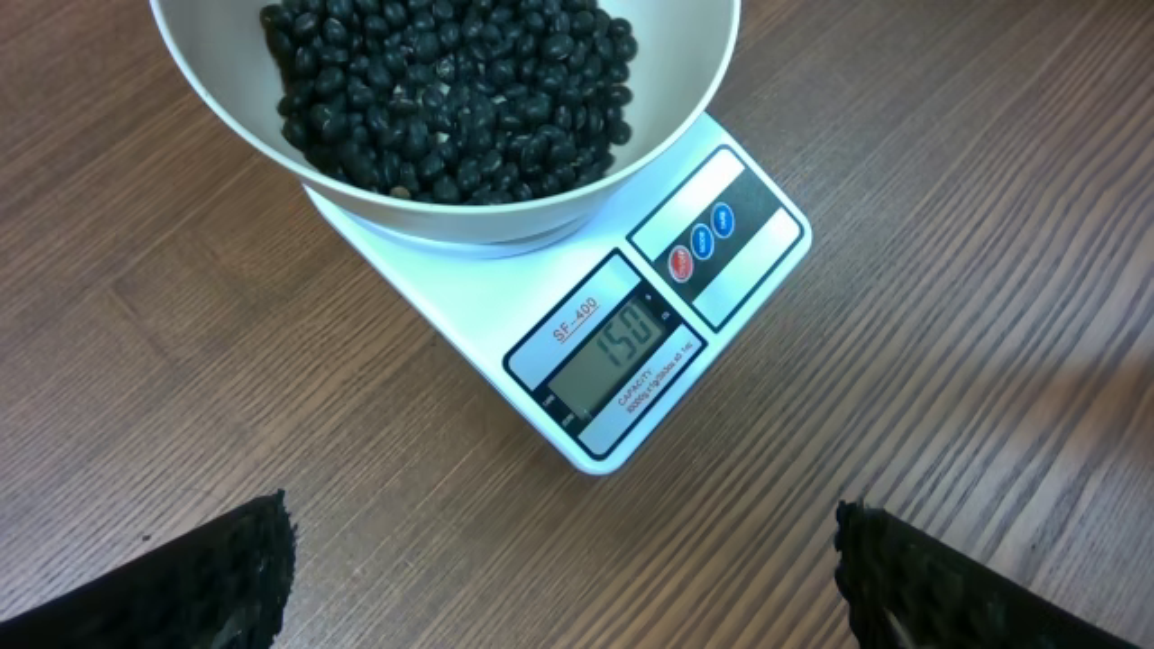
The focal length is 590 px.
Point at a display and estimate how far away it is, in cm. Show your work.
Location: (610, 357)
Opposite edges: (567, 403), (650, 313)
Size in pixels = sqrt((650 - 567)^2 + (403 - 313)^2) = 122 px
Physical size: about 5.0 cm
Distance from the camera = focal length * physical size / size in pixels = 590 * 5.0 / 122 = 24.2 cm
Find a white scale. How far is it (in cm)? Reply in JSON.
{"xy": [595, 321], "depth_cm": 23.5}
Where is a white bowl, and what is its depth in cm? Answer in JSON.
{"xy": [210, 27], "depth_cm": 16.8}
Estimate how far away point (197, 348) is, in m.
0.229
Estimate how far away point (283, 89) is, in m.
0.205
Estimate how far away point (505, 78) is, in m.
0.216
